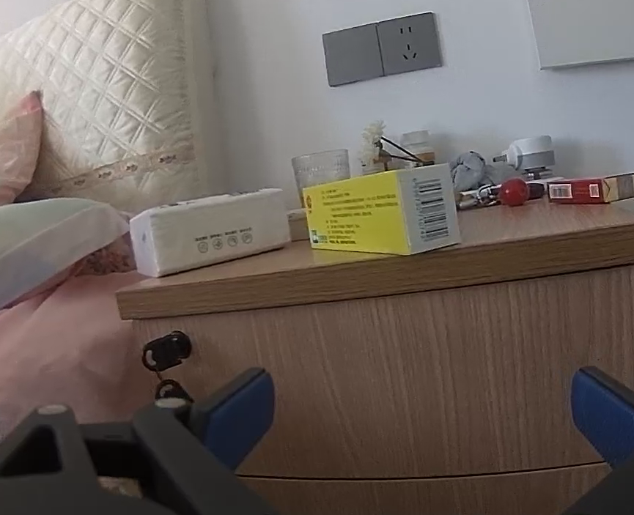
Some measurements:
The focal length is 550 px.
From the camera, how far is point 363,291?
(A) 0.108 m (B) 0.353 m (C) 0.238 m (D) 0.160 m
(B)
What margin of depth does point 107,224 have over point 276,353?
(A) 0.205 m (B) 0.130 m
(A)
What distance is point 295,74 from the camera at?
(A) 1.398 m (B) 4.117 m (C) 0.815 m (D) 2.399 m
(C)
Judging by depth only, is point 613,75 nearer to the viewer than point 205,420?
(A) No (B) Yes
(A)
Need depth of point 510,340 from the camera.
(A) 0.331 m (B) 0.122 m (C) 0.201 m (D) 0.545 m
(A)
